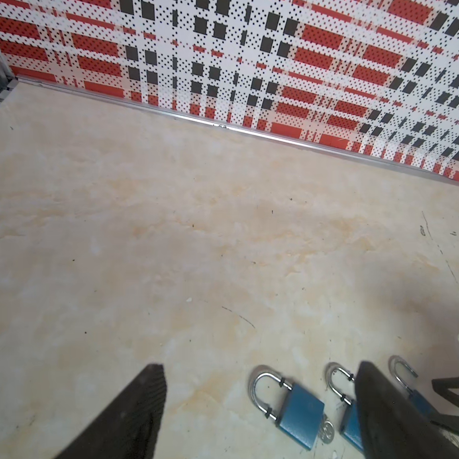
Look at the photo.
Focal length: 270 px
**Question:** After spinning the image half a turn, is the silver shackle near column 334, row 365 on the left-hand side?
**Answer:** yes

**Question:** Which vertical line of a 3x3 composition grid lies farther from the silver shackle: right or left?
**Answer:** left

